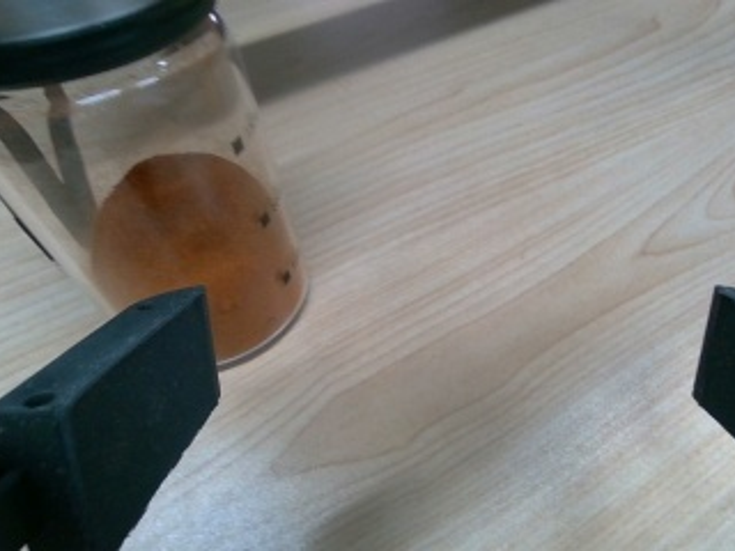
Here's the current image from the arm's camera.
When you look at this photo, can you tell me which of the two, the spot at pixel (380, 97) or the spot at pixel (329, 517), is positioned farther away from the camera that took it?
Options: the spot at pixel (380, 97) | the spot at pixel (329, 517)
the spot at pixel (380, 97)
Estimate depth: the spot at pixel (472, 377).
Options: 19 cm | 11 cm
11 cm
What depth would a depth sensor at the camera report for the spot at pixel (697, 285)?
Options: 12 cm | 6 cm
12 cm
